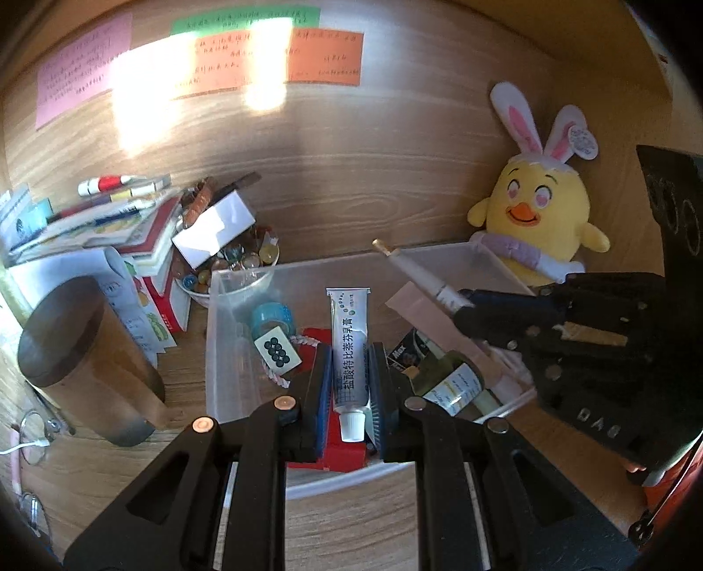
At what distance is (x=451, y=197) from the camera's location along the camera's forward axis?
1.162 feet

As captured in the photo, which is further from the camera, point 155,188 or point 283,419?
point 155,188

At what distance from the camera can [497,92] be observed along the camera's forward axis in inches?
9.65

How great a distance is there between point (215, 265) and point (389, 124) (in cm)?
23.6

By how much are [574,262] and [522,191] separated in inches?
4.39

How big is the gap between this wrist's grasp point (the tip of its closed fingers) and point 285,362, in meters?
0.086

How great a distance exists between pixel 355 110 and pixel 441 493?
0.999ft

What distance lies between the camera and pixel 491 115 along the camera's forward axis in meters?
0.279

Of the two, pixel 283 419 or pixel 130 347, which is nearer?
pixel 283 419

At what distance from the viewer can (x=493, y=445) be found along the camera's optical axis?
5.7cm

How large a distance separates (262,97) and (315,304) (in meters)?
0.208

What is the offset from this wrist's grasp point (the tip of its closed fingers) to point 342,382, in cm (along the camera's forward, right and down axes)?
(-1.6, -0.4, 0.9)

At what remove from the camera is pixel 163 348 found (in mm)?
208

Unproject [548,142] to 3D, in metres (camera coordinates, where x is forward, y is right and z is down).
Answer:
(0.264, 0.276, -0.199)

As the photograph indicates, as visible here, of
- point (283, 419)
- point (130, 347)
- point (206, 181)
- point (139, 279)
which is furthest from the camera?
point (206, 181)

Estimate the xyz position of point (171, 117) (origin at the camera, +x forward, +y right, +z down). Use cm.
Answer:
(18.1, -17.6, -16.3)

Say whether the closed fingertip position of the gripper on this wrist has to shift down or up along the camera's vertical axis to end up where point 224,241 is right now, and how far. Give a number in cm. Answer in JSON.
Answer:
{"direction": "up", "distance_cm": 7.1}

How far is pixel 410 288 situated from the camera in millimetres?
245

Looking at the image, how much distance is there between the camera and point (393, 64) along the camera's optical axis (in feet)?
0.704

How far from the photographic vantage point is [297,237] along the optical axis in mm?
318

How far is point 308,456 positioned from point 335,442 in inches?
3.59

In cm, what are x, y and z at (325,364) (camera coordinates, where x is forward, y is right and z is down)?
(10.3, -1.0, 3.2)

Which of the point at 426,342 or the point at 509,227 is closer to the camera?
the point at 426,342

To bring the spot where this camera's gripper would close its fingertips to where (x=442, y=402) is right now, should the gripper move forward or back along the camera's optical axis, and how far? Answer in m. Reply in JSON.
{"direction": "forward", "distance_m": 0.026}

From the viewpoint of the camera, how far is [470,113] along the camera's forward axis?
0.274 metres

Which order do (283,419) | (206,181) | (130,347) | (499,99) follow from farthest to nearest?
(499,99), (206,181), (130,347), (283,419)

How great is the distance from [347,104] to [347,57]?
0.054m
